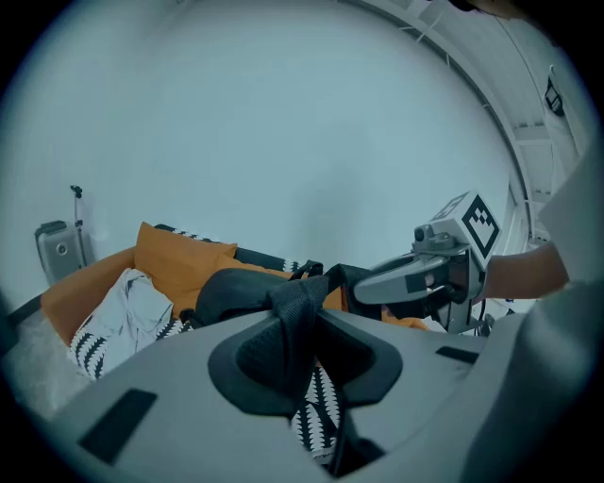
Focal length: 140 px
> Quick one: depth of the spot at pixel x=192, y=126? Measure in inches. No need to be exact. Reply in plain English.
From where the picture was taken, the spot at pixel x=192, y=126 is about 21 inches away.
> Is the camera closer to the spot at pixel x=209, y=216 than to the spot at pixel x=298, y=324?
no
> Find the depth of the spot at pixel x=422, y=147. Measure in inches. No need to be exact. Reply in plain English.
Looking through the camera, the spot at pixel x=422, y=147 is about 26 inches away.
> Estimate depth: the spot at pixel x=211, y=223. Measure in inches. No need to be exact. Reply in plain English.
By my estimate, the spot at pixel x=211, y=223 is 27 inches from the camera.
